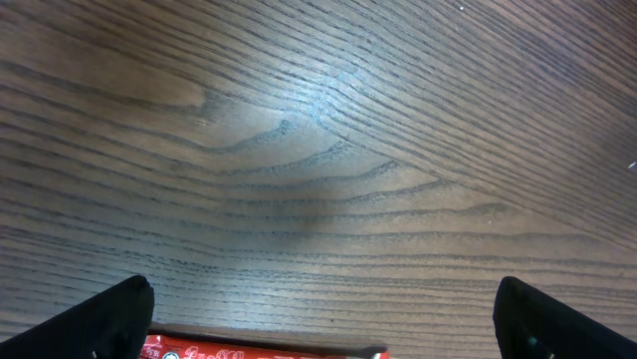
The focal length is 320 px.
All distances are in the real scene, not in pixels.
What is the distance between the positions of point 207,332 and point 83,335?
119mm

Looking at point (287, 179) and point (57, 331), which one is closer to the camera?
point (57, 331)

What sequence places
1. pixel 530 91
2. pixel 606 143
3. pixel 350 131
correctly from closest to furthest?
pixel 350 131
pixel 530 91
pixel 606 143

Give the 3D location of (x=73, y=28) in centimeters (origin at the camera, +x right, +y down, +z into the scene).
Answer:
(-9.6, -5.9, 12.5)

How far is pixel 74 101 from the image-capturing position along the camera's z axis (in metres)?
0.131

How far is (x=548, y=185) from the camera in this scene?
20.7 centimetres

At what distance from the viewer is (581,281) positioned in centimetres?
24.0

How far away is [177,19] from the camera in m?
0.133

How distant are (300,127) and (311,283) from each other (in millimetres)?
87

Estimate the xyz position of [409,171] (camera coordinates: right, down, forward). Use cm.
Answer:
(4.9, -0.5, 17.8)

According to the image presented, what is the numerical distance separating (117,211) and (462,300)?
0.209 meters

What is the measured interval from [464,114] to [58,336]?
0.612ft

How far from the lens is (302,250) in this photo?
17.4 centimetres

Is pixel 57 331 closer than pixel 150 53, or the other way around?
pixel 57 331

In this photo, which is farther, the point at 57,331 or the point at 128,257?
the point at 128,257

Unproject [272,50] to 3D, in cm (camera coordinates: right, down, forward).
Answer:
(-2.2, -5.8, 14.5)

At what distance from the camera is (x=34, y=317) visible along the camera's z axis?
0.489 ft

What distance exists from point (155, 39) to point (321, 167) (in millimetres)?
92

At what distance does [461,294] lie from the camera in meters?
0.212

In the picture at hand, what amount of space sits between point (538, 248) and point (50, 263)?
0.282m

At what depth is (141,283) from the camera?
89 mm

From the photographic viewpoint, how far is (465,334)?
0.223 m

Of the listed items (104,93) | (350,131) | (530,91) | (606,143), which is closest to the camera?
(104,93)
